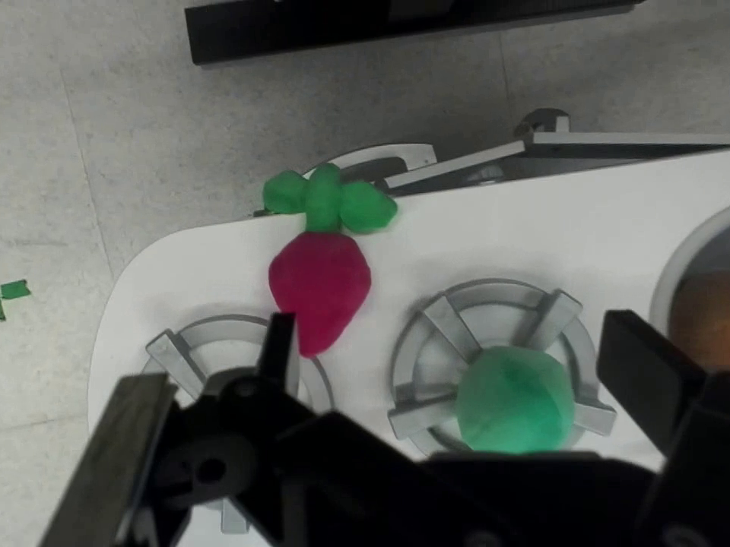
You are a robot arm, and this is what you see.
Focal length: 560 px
A string stretched from pixel <566, 89> to pixel <261, 164> would measure 0.427 m.
Pixel <503, 91> and pixel <169, 211> sit about 0.488 m from each other.
Pixel <150, 181> is at a depth of 0.773 m.
